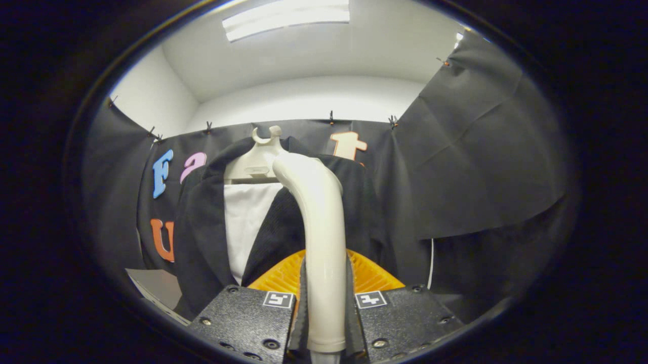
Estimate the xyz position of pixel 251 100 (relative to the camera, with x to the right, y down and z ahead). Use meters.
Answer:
(-0.695, -0.865, 1.166)

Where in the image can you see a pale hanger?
(258, 159)

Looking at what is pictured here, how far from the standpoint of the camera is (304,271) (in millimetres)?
96

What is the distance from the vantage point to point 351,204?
23.3cm

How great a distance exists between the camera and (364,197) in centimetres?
24.3

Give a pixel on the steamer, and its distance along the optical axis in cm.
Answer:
[320,227], 11.2 cm

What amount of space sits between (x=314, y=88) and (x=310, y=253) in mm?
1480

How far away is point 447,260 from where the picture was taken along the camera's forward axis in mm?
497

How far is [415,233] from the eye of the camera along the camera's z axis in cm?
65.7

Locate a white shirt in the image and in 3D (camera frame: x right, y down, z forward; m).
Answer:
(248,223), at (-0.118, 0.066, 0.213)

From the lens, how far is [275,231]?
0.629 feet

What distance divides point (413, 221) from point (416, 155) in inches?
14.28

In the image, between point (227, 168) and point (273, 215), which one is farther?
point (227, 168)

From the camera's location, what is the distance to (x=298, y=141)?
0.30 m

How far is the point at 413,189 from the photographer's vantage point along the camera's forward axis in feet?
2.36

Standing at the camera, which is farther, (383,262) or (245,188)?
(245,188)

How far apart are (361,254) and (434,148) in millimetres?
613

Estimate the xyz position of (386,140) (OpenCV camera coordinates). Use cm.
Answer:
(36.0, -30.9, 93.7)

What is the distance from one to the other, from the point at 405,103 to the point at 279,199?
54.99 inches

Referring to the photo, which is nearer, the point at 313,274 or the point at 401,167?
the point at 313,274

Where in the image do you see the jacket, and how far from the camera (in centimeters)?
(202, 223), 18.4 centimeters
